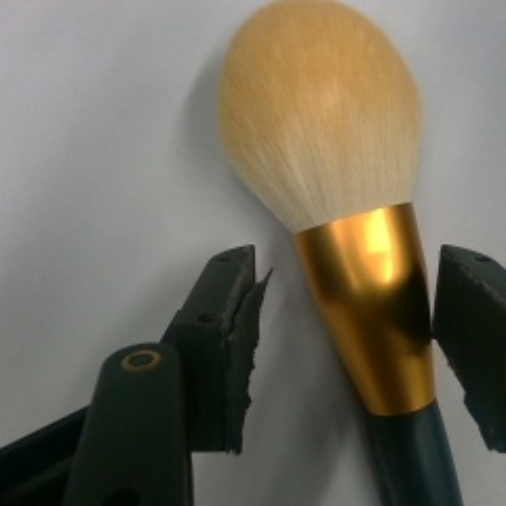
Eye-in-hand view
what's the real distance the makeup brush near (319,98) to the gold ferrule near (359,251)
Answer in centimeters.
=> Around 2.9 cm, point to point.
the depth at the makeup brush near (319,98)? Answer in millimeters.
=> Looks like 79 mm.
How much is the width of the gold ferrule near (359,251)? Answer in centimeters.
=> 2.0 cm or so.
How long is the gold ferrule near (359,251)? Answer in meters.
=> I'd put the gold ferrule near (359,251) at 0.040 m.
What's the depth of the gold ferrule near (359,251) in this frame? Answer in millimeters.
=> 87 mm from the camera.
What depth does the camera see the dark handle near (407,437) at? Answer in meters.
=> The camera is 0.091 m from the dark handle near (407,437).
